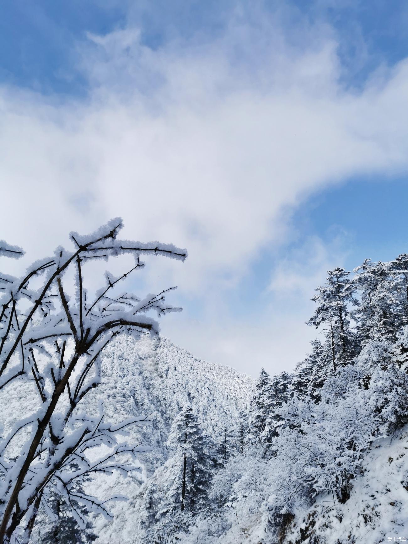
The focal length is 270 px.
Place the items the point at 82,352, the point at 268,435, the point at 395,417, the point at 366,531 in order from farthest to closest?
the point at 268,435
the point at 395,417
the point at 366,531
the point at 82,352

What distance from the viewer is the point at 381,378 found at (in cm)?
849

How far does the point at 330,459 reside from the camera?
789 centimetres

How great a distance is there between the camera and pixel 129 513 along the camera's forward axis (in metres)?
24.8

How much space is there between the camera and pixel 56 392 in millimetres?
1107

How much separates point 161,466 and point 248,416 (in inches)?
753

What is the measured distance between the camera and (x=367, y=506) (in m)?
6.78

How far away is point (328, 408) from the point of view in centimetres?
972

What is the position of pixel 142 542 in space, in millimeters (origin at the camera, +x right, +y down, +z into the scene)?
(-4082, 18091, 17922)

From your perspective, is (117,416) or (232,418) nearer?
(117,416)

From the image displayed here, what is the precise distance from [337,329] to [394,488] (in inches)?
511

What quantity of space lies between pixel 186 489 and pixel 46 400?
21.8 m

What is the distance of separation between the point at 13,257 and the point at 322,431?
9.94 metres

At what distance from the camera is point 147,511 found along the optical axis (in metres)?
19.8

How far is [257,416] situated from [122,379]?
181 ft

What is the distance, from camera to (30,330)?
1724mm

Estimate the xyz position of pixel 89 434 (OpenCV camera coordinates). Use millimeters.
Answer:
(-817, 1160, 1908)

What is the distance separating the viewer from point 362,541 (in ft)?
20.1

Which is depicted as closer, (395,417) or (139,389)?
(395,417)

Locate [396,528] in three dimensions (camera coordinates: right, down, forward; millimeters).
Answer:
(4093, 5453, 5707)

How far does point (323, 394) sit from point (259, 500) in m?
6.14

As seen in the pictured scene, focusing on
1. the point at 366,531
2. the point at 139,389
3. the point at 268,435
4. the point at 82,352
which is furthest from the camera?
the point at 139,389
